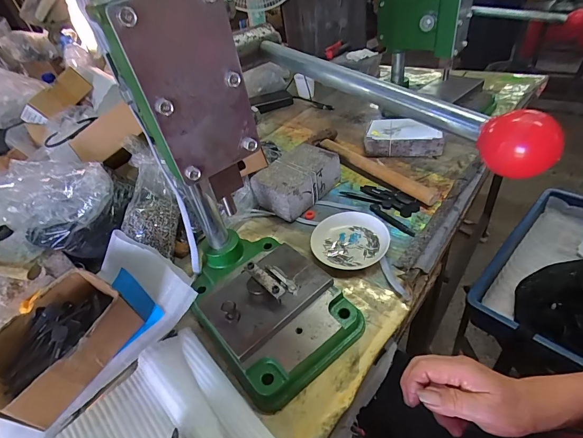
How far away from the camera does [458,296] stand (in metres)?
1.030

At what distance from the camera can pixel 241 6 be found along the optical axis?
3.982ft

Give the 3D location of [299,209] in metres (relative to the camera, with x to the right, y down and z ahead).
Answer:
(0.015, -0.016, 0.591)

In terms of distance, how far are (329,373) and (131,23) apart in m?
0.379

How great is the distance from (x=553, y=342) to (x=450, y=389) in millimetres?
333

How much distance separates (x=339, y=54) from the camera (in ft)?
3.249

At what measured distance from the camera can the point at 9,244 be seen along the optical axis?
534 millimetres

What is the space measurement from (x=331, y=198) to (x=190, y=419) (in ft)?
1.345

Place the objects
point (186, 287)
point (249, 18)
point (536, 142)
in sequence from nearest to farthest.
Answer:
point (536, 142) < point (186, 287) < point (249, 18)

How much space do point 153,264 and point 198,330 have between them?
12.4cm

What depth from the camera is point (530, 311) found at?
549mm

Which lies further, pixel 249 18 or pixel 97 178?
pixel 249 18

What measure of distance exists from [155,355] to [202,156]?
27.5cm

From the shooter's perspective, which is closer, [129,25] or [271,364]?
[129,25]

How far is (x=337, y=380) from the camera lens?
14.97 inches

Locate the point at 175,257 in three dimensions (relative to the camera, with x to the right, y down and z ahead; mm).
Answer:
(-198, 66, 571)

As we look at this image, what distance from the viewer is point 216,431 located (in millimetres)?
353

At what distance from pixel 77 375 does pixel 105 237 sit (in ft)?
0.747

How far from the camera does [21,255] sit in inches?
20.09

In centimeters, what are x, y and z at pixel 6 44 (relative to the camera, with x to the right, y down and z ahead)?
(-120.1, -73.4, 140.7)

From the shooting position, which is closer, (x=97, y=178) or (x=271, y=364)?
(x=271, y=364)

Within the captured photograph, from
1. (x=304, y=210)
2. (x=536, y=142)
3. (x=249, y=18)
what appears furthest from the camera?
(x=249, y=18)

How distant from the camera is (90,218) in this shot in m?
0.519
